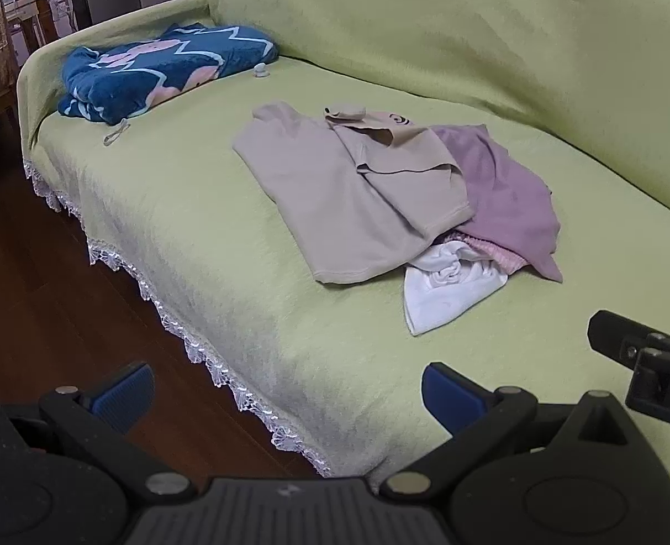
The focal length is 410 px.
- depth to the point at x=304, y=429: 47 cm.
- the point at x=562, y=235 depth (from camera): 48 cm.
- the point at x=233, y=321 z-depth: 45 cm.
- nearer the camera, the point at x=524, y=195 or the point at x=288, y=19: The point at x=524, y=195.
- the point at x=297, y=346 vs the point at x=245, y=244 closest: The point at x=297, y=346.
